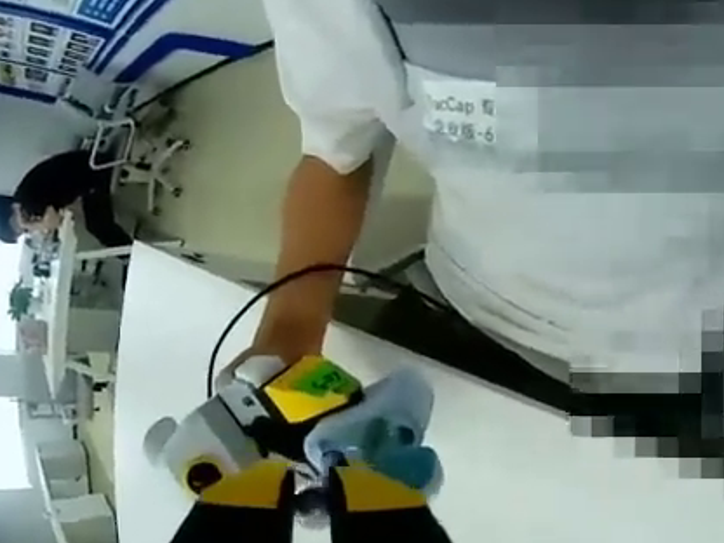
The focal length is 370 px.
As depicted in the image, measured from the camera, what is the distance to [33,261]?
182.5 centimetres

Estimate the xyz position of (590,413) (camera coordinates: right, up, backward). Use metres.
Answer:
(0.187, -0.106, -0.235)

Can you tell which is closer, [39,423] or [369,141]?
[369,141]

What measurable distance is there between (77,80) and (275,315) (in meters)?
3.37

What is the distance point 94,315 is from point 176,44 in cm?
212.4

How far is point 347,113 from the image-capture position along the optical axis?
289 mm

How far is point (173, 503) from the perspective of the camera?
555 mm

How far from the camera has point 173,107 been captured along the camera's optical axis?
2.47 meters

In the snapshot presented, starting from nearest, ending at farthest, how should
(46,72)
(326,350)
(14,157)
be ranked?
(326,350), (46,72), (14,157)

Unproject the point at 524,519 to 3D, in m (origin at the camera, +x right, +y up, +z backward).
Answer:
(0.149, -0.206, -0.240)

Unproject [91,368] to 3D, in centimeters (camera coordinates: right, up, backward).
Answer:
(-173.8, -61.5, -184.4)

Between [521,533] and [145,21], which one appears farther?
[145,21]

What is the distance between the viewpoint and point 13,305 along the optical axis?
6.140 feet

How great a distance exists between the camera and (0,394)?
263.0 cm

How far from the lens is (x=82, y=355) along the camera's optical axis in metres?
2.26

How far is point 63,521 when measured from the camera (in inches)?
83.09

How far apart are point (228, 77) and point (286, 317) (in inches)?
89.86

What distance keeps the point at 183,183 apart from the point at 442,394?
2.34 m

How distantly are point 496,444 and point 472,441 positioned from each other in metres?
0.02

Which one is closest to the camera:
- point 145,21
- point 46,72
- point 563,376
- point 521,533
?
point 521,533

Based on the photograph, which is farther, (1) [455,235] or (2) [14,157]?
(2) [14,157]

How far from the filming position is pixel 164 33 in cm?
159.6

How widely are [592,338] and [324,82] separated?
0.30 meters
